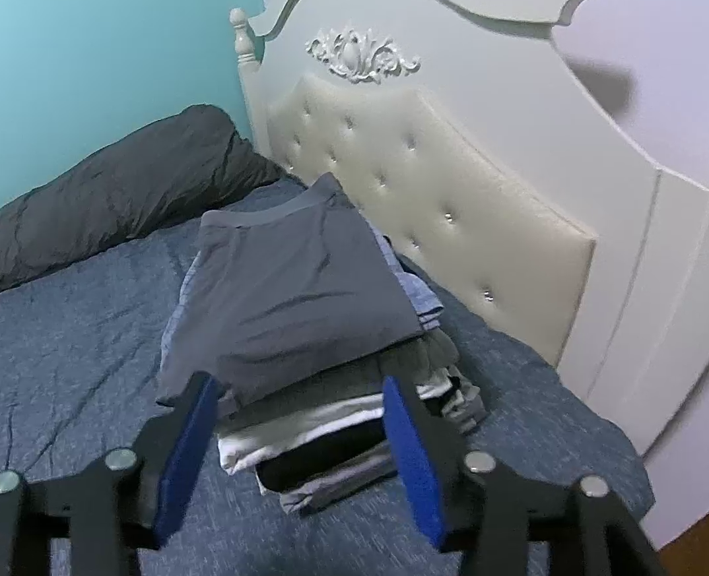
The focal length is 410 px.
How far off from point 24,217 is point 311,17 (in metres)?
0.981

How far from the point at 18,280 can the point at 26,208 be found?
229 millimetres

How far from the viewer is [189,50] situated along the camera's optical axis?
1.110 m

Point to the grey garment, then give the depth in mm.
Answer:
(295,302), 339 mm

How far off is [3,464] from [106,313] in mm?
426

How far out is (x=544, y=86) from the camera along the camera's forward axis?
1.293 ft

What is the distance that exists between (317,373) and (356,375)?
48 mm

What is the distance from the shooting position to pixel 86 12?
0.857m

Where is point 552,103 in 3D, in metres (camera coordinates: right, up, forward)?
(0.236, 0.210, 0.398)

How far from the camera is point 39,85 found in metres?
0.892

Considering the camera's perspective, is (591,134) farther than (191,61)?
No

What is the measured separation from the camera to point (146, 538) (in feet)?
0.196

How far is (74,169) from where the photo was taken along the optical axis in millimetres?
1004

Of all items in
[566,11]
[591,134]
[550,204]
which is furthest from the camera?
[550,204]

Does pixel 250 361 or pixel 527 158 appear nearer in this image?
pixel 250 361

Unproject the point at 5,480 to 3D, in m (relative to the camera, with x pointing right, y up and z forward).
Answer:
(-0.069, -0.041, 0.053)

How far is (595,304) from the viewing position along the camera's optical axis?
46.0 centimetres

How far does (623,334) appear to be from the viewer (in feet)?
1.410
